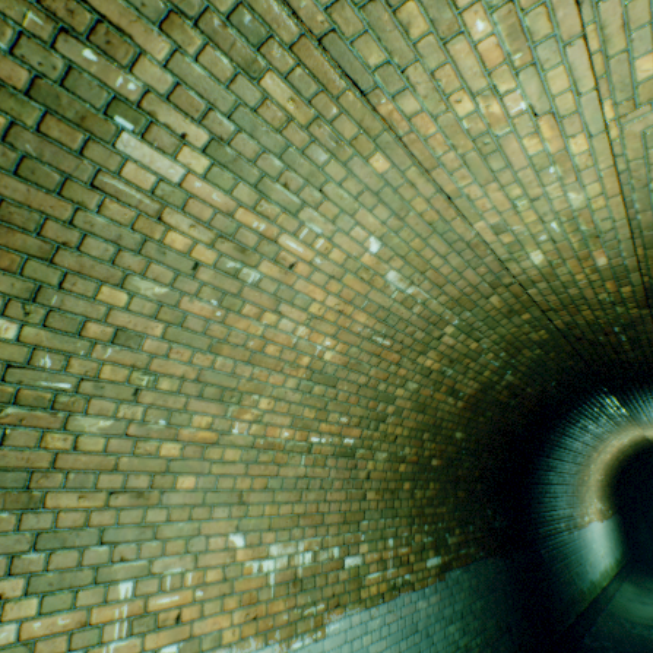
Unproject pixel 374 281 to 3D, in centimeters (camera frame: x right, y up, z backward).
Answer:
(34, 30, -328)

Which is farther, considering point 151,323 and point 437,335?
point 437,335

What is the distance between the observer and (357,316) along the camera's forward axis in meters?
3.43

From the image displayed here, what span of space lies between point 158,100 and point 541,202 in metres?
2.13

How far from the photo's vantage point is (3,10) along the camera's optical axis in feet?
5.10

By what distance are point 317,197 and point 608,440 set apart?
13.5 metres

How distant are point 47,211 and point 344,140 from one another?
1.35 m

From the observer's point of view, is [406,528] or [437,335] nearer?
[437,335]

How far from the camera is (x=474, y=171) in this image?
2517 millimetres

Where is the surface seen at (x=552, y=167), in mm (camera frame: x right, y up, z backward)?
(1210, 836, -2522)

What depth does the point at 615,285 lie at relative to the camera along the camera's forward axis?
392 cm

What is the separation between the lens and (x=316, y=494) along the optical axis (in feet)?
12.2

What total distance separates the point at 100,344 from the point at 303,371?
143cm

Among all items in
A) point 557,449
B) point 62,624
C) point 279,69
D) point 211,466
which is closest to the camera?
point 279,69

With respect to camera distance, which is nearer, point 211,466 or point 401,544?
point 211,466

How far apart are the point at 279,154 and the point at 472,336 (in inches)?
116

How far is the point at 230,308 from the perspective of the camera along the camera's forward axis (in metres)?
2.72

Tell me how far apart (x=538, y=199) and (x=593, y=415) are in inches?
334

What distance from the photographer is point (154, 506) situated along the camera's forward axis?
8.56 feet

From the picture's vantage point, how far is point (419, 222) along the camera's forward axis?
9.88 feet

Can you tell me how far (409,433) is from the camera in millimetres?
4770

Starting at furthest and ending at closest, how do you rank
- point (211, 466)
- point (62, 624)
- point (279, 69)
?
point (211, 466) > point (62, 624) > point (279, 69)

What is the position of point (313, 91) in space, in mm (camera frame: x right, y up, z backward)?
(-53, 1007, -2099)
